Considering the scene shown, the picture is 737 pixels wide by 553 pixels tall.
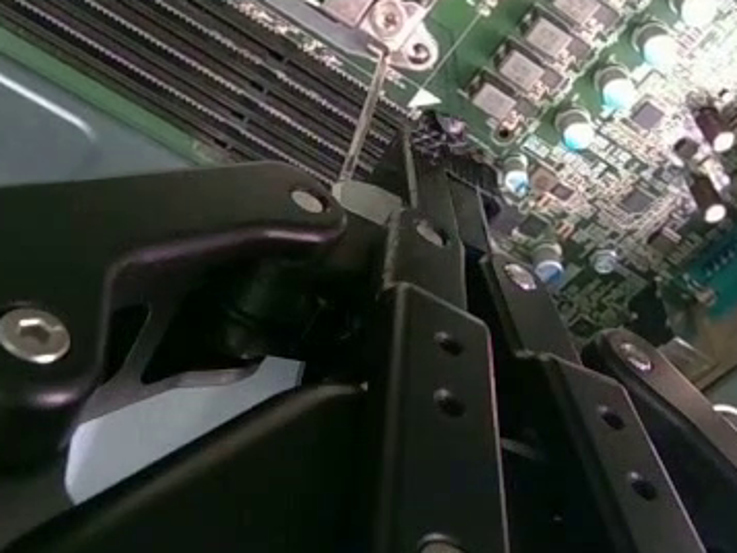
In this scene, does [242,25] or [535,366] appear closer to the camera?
[535,366]

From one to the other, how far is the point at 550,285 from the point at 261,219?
0.520 feet

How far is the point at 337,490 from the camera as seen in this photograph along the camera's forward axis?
0.078 meters

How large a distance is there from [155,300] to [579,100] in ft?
0.487

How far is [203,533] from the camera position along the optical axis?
0.068m

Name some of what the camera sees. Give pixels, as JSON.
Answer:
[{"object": "thin wire lever", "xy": [364, 116]}]

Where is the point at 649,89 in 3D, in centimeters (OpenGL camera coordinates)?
(7.2, 4.8, -20.6)

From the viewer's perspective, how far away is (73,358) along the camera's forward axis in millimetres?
71

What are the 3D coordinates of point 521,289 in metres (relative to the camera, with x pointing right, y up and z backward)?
(0.023, -0.002, -0.124)

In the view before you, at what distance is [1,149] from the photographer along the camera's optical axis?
0.204 m

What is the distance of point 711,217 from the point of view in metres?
0.214

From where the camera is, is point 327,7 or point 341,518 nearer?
point 341,518

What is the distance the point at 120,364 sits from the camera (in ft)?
0.303

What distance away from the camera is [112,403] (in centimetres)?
9.5

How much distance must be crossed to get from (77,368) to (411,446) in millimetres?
30

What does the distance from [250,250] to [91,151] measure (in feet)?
0.422

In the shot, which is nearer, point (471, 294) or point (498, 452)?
point (498, 452)

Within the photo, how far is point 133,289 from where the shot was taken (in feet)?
0.287
